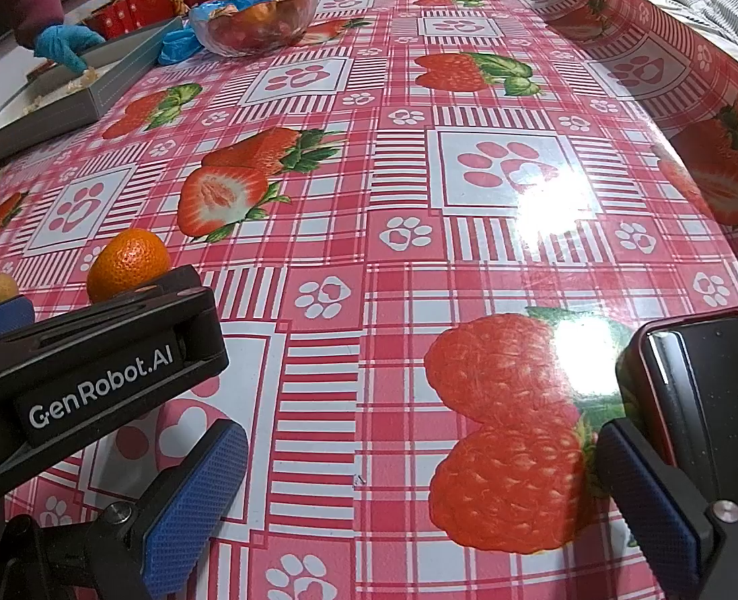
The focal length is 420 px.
**distance the dark phone near 724,399 and the large mandarin near 128,265
(Unit: centimetres) Digits only.**
17.7

**Which object has the greater depth, the dark phone near 724,399 or the large mandarin near 128,265?**
large mandarin

**How much distance lies between pixel 229,414 and pixel 420,67, point to point, in centimetres? Digits only.**
22.4

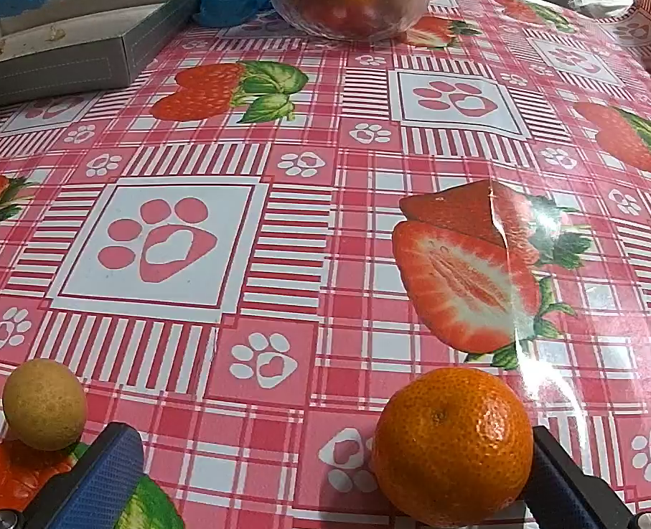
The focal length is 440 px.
**distance the mandarin near 451,444 and pixel 319,356
(Unit: centimetres) Digits only.**
2.6

**How much distance lies between pixel 358,384 and pixel 189,323, point to point, in centimetres? Digits only.**
2.7

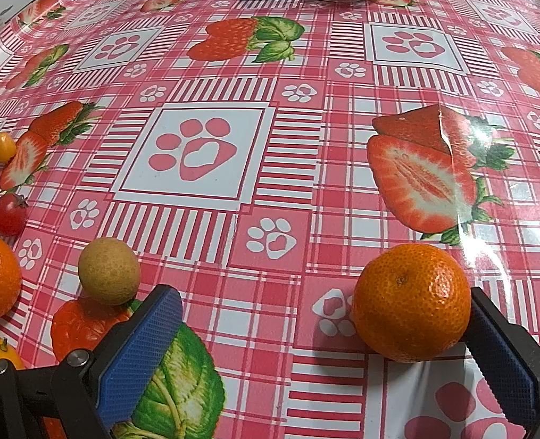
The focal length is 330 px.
**distance pixel 484,307 and pixel 241,55
(Unit: centimetres) Digits only.**
18.7

**How much distance lies between pixel 197,30 and the tan round fruit near 109,271, point to point, in centimetres? Digits only.**
19.8

